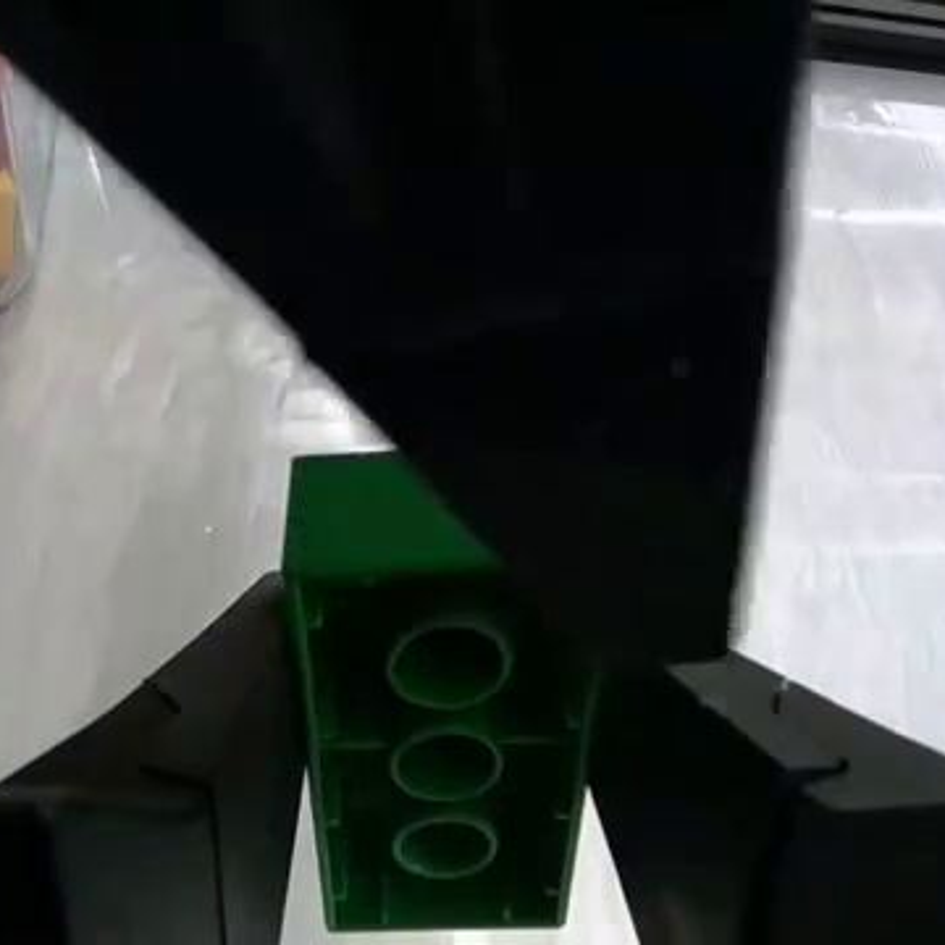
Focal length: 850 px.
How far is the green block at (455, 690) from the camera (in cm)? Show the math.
Physical size ≈ 3.1 cm
Opposite edges: (305, 697), (596, 685)
Size in pixels = √((596 - 305)² + (697 - 685)²) = 291 px
Distance from the camera = focal length × physical size / size in pixels = 850 × 3.1 / 291 = 9.1 cm
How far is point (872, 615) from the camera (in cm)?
26.0
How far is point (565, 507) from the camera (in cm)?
6.1
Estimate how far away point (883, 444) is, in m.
0.290
